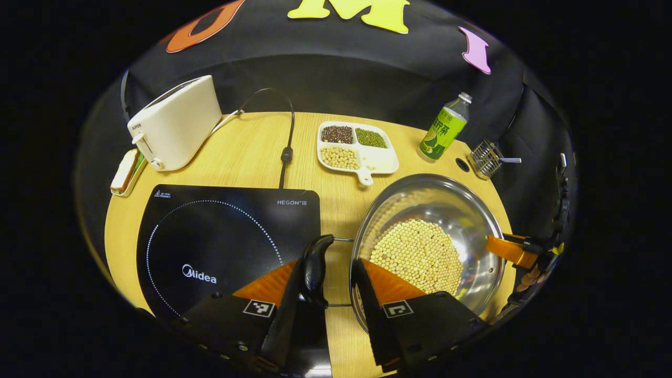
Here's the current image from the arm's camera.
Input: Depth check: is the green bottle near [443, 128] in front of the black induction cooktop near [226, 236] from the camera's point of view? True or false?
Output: False.
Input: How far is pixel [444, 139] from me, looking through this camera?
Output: 0.295 m.
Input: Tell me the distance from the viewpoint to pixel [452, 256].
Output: 0.203 m.
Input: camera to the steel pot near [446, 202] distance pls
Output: 0.218 m.
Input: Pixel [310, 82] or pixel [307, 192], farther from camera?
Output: Pixel [310, 82].
